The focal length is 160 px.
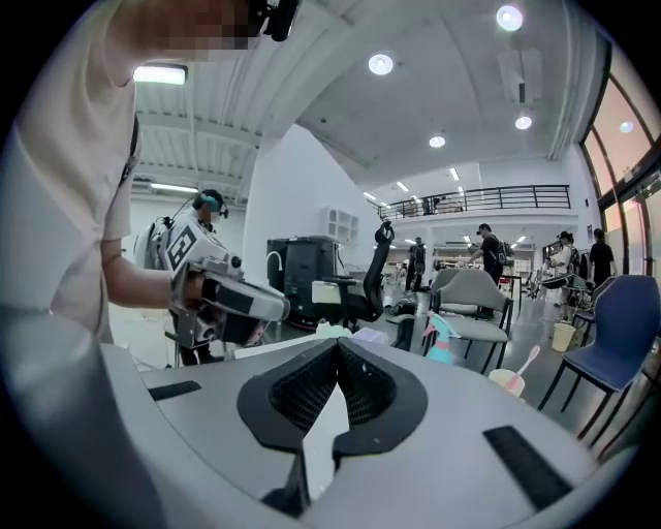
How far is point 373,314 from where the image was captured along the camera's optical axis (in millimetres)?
1190

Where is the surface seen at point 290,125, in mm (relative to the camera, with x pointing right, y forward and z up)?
(-529, 1450, 1622)

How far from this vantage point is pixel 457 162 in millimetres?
4401

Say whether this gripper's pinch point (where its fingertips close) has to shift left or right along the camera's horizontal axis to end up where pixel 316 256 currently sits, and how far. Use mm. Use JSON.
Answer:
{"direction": "left", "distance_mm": 196}

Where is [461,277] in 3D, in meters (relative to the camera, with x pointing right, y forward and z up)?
(0.947, 0.993, -0.108)

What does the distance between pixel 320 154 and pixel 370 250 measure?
2753 mm

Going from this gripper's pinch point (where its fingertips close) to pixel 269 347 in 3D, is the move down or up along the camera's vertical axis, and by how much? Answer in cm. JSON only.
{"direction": "down", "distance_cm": 23.2}

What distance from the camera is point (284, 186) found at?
243.3 cm

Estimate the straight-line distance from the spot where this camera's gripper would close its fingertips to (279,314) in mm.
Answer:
73

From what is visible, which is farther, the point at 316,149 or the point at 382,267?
the point at 316,149

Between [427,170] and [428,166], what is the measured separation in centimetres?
17.1

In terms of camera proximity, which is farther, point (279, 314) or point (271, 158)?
point (271, 158)

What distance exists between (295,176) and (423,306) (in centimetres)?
360.8

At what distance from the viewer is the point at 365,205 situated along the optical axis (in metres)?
4.229

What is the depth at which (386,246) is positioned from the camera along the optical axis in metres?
1.127

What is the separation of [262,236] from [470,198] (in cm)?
648.2

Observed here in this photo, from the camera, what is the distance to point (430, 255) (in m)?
5.132

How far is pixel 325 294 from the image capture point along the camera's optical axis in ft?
3.689

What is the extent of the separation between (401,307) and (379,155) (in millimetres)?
6367

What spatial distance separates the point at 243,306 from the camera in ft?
0.465

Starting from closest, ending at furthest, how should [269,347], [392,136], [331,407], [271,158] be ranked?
1. [331,407]
2. [269,347]
3. [271,158]
4. [392,136]

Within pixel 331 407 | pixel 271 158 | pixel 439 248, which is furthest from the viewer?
pixel 439 248

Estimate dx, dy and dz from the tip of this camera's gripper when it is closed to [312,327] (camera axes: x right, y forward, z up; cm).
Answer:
(-25.1, 154.8, -65.9)

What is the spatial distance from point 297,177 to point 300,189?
0.788 ft

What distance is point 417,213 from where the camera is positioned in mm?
5874

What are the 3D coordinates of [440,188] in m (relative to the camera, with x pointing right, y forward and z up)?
(5.067, 6.309, 3.609)

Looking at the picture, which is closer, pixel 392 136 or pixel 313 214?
pixel 313 214
